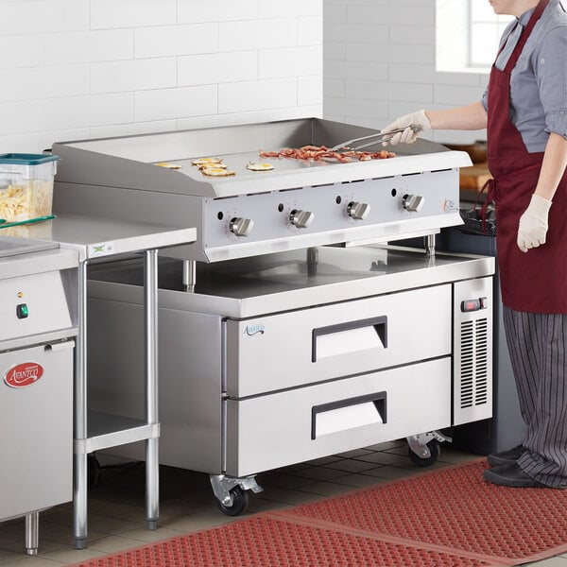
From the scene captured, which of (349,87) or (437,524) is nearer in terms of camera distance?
(437,524)

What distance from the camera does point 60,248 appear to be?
5.90 m

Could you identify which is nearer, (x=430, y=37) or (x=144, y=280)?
(x=144, y=280)

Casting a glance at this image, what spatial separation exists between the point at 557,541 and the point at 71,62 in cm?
242

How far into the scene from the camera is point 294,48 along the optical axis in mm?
8607

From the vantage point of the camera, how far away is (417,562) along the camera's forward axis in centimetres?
597

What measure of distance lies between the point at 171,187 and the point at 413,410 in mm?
1274

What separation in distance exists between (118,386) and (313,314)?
65 cm

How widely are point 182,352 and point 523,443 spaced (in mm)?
1359

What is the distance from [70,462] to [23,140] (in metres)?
1.57

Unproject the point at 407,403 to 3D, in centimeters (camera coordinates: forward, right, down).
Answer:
(718, 42, 40)

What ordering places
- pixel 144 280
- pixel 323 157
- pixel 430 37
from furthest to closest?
pixel 430 37 → pixel 323 157 → pixel 144 280

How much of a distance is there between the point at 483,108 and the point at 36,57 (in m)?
1.63

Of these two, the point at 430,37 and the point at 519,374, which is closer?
the point at 519,374

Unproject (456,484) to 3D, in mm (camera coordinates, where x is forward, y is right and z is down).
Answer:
(7131, 576, 667)

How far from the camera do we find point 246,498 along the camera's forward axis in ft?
21.6

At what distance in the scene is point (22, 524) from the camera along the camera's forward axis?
6551 mm

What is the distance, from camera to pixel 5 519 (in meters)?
5.79

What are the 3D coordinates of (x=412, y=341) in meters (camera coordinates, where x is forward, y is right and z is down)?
(7.15, 0.43, 0.19)

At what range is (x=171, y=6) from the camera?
25.8 ft

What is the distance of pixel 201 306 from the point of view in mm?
6483

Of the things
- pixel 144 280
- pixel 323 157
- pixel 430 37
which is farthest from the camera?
pixel 430 37

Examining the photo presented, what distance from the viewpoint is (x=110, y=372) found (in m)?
6.79
